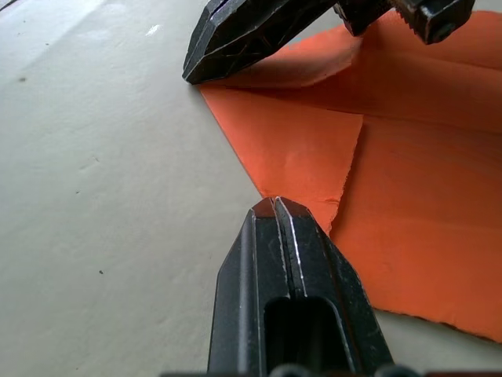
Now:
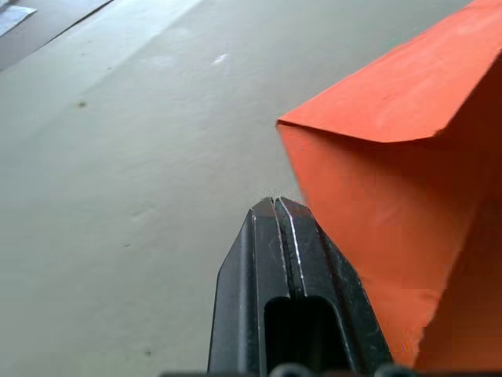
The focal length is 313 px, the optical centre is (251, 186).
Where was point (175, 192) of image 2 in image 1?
[117, 145]
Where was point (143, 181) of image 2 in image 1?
[88, 139]
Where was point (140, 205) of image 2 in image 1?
[86, 159]
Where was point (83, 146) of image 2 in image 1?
[27, 115]
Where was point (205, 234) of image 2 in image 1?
[146, 175]
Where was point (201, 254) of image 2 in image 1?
[143, 192]
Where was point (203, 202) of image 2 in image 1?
[143, 150]
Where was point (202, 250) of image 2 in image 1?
[144, 188]
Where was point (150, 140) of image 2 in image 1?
[91, 104]
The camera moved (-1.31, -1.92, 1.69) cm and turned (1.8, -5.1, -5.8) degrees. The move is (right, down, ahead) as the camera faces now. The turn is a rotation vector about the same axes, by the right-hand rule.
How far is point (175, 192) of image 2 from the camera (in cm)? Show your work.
In image 1: (117, 145)
Lens distortion: small
Without the rotation = (117, 145) rotated by (-1.8, 5.1, 5.8) degrees = (153, 145)
Parallax in y = 145 − 192 = -47 px
Pixels from centre = 145 − 186 = -41 px
Depth = (focal length × move down − pixels from centre × move ahead) ÷ parallax = (313 × (-1.92) − (-41) × 1.69) ÷ (-47) = (-600.96 − (-69.29)) ÷ (-47) = -531.67 ÷ (-47) = 11.3 cm
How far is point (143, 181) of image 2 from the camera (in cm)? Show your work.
In image 1: (88, 139)
Lens distortion: small
Without the rotation = (88, 139) rotated by (-1.8, 5.1, 5.8) degrees = (127, 137)
Parallax in y = 137 − 181 = -44 px
Pixels from centre = 137 − 186 = -49 px
Depth = (focal length × move down − pixels from centre × move ahead) ÷ parallax = (313 × (-1.92) − (-49) × 1.69) ÷ (-44) = (-600.96 − (-82.81)) ÷ (-44) = -518.15 ÷ (-44) = 11.8 cm
